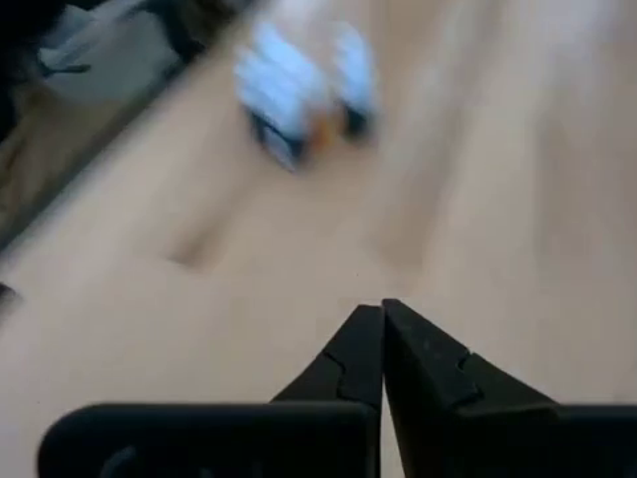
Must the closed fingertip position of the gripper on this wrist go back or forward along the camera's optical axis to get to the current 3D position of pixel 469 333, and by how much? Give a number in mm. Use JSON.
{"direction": "forward", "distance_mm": 57}

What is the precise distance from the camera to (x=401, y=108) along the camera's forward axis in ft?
0.833

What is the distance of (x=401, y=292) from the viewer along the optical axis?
179 millimetres

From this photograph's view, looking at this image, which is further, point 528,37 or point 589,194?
point 528,37

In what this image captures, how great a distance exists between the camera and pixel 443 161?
0.733 ft

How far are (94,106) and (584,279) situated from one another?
64.4cm

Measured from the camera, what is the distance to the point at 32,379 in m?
0.172

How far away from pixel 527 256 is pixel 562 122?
0.099 m

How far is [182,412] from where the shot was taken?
0.036 meters

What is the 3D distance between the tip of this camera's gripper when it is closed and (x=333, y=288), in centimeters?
7.6

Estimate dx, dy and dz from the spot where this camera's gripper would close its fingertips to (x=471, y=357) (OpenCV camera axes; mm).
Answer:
(10, 1, -36)

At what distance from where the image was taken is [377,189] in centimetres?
21.6

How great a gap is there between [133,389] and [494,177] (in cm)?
18.8

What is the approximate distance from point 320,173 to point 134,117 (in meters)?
0.131

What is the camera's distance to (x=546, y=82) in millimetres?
256

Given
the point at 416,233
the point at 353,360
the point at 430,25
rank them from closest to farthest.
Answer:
the point at 353,360
the point at 416,233
the point at 430,25

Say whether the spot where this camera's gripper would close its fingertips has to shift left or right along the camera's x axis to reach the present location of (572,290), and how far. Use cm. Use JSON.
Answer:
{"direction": "right", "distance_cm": 8.9}

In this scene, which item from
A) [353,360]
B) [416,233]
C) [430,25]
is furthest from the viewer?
[430,25]

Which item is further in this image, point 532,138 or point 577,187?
point 532,138

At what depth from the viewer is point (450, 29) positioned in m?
0.302

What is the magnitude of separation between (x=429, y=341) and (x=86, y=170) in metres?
0.231

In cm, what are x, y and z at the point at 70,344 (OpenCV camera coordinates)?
(-10.1, 4.3, 18.0)

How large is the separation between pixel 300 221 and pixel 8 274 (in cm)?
13.8

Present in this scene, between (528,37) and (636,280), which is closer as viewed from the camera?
(636,280)

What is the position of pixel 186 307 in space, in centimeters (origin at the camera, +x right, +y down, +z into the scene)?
(-5.6, 2.9, 18.5)

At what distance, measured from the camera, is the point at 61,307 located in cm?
19.2

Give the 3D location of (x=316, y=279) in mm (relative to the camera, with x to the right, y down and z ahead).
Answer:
(0, 18, 187)
